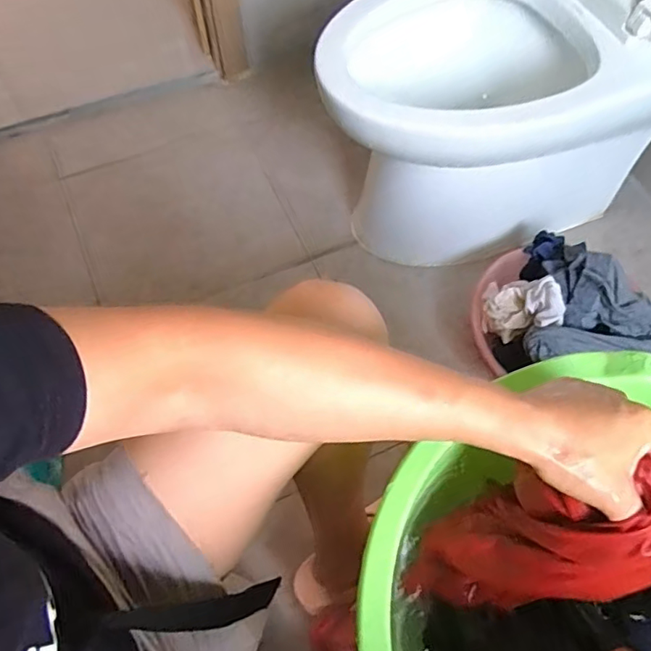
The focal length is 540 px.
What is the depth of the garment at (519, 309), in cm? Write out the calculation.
Edge pixels: (483, 316), (565, 304)
Physical span ≈ 13.4 cm
Span in pixels = √((565 - 483)² + (316 - 304)²) = 83 px
Distance = focal length · physical span / span in pixels = 540 · 13.4 / 83 = 87.2 cm
